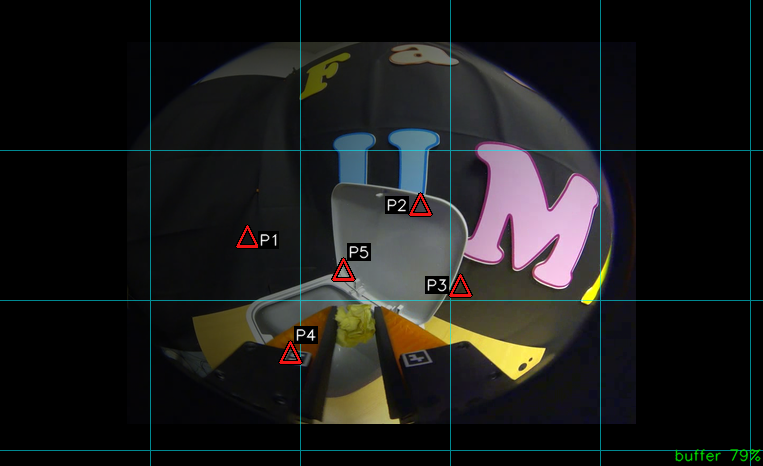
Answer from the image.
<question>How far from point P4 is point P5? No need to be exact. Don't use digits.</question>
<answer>twenty-seven centimetres</answer>
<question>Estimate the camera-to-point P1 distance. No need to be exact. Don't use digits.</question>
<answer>fifty-three centimetres</answer>
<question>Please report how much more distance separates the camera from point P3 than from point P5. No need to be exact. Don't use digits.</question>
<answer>eleven centimetres</answer>
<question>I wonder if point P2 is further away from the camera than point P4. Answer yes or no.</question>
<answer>yes</answer>
